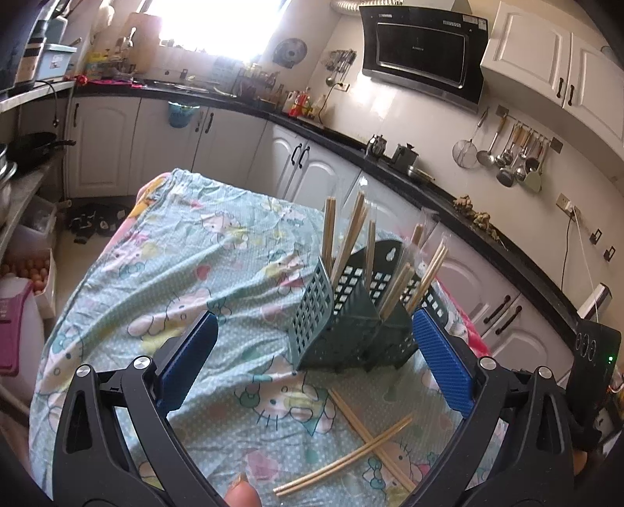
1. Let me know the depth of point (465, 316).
530 mm
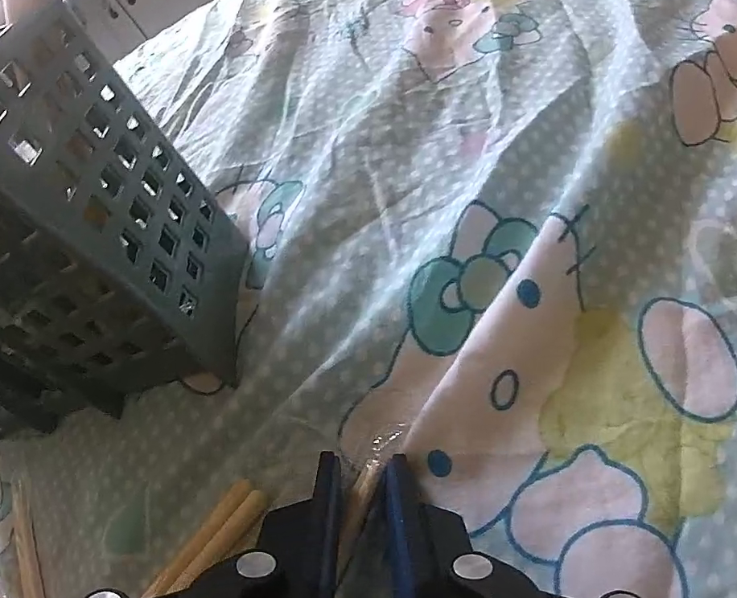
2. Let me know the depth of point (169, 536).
128 mm
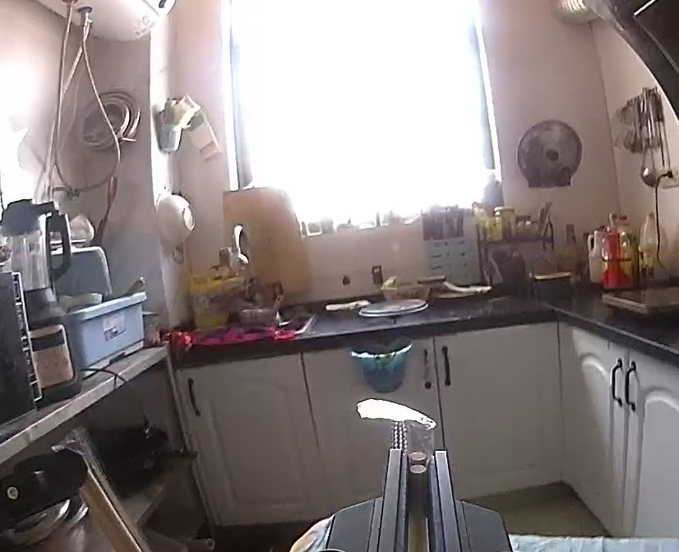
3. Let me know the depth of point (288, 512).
1582 mm
